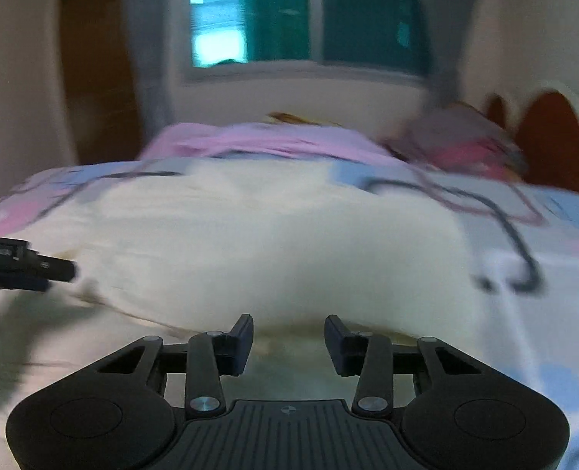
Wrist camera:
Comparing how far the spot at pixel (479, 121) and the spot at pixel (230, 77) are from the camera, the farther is the spot at pixel (230, 77).
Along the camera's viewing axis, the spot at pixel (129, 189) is 0.4 metres out.
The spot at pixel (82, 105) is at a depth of 1.7 metres.
